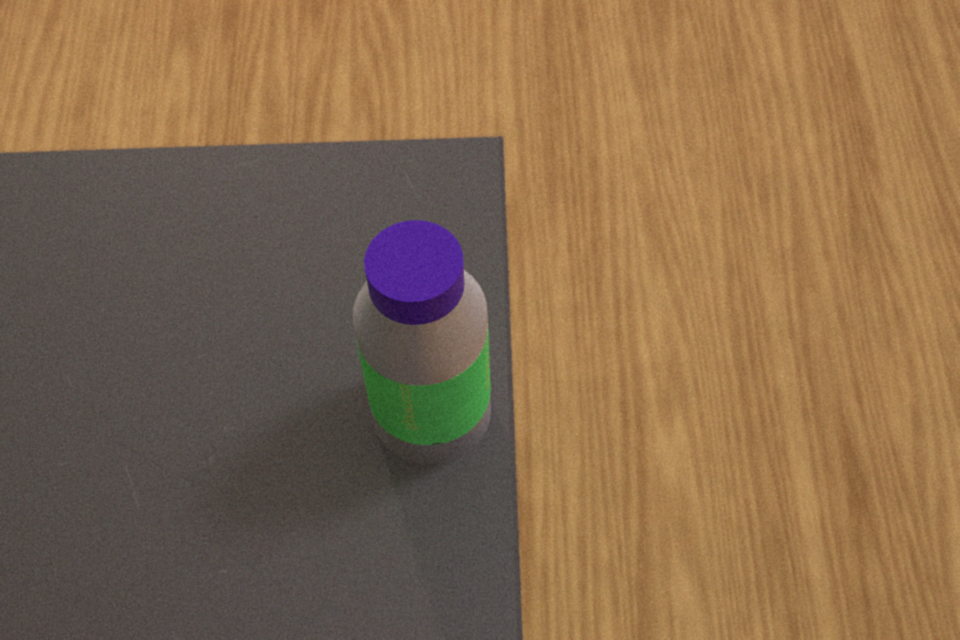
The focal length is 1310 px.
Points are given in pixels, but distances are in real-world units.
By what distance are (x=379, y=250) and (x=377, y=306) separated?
17mm

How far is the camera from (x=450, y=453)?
46.1 centimetres

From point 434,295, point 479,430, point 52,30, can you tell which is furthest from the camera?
point 52,30

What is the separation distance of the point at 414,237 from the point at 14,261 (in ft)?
0.66

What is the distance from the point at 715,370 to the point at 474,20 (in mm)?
559

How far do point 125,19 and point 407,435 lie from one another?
131.7 centimetres

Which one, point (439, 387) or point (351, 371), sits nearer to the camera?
point (439, 387)

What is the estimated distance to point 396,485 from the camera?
0.46m

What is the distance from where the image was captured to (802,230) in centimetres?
143.0

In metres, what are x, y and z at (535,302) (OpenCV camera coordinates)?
(0.059, -0.019, 1.389)

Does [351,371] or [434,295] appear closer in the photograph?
[434,295]

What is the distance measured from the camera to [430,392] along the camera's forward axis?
1.381 ft

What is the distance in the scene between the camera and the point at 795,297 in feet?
4.54

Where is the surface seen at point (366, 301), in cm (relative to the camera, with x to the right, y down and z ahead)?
(-3.5, -0.6, 40.9)

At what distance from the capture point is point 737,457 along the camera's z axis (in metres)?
1.29

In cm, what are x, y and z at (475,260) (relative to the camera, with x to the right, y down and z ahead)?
(-0.2, -2.3, 51.1)

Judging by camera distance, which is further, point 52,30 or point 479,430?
point 52,30

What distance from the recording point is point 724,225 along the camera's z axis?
1437mm

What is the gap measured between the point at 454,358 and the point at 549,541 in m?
0.86

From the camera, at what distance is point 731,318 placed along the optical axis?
1.37 metres

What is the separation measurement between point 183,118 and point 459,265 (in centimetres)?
121.5

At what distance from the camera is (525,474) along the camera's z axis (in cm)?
128.3

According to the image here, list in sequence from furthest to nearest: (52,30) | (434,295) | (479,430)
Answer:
(52,30), (479,430), (434,295)
